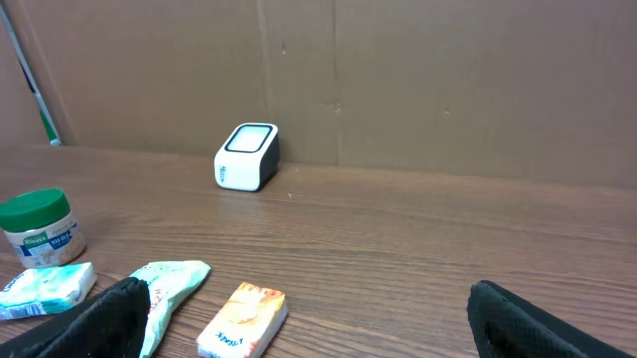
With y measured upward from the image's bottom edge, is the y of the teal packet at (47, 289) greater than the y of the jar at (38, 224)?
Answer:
no
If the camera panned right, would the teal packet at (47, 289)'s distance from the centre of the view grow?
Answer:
yes
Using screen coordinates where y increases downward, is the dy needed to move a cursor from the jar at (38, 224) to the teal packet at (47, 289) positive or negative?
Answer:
positive
